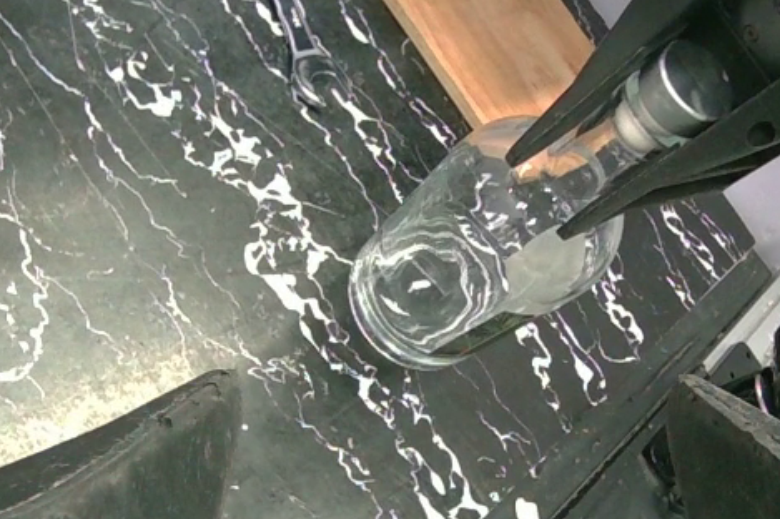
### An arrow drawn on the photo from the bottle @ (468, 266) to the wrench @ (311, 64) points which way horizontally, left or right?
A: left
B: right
A: left

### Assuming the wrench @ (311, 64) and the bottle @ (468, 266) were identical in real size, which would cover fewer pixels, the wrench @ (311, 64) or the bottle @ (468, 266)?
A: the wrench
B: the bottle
A: the wrench

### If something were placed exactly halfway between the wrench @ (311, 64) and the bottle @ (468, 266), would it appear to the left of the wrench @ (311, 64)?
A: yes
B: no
B: no

